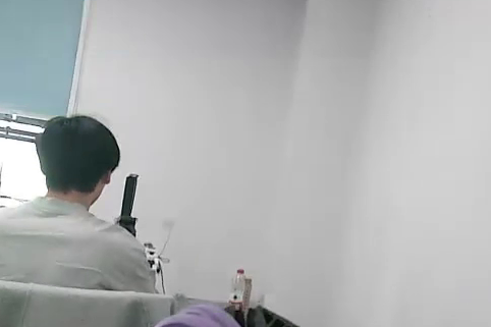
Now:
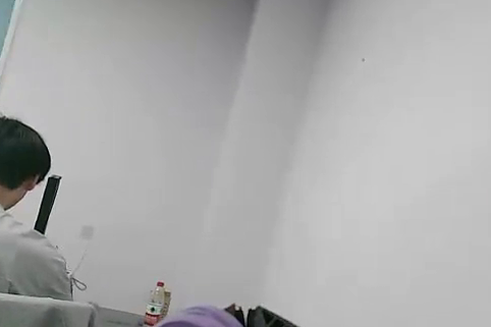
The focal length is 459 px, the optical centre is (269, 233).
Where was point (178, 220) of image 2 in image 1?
[252, 206]
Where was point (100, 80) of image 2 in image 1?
[167, 76]
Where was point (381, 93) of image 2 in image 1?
[455, 48]
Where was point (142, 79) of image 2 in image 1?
[206, 70]
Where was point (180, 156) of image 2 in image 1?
[249, 142]
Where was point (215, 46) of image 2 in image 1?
[275, 25]
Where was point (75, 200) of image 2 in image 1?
[155, 194]
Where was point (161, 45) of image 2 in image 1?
[222, 32]
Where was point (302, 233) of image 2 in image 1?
[378, 209]
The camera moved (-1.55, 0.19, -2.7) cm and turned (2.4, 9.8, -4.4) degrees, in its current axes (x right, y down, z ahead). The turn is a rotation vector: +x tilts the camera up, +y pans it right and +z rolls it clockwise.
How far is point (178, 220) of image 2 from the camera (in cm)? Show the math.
Match in image 1: (252, 206)
Lens distortion: small
With the camera's turn undone = (252, 206) rotated by (-2.4, -9.8, 4.4) degrees = (174, 221)
Disparity in x = 174 - 178 = -4 px, too small to triangulate
Depth by eye ~ 208.8 cm
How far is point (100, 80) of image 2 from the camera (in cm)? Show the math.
Match in image 1: (167, 76)
Lens distortion: small
With the camera's turn undone = (167, 76) rotated by (-2.4, -9.8, 4.4) degrees = (95, 79)
Disparity in x = 95 - 100 = -5 px, too small to triangulate
Depth by eye ~ 206.1 cm
